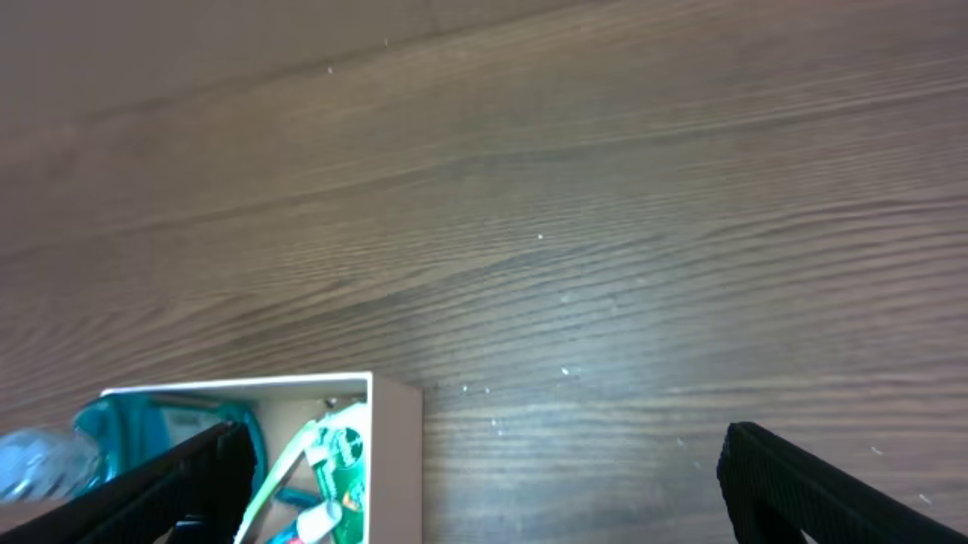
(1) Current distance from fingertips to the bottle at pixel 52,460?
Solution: The bottle at pixel 52,460 is 10.1 in away.
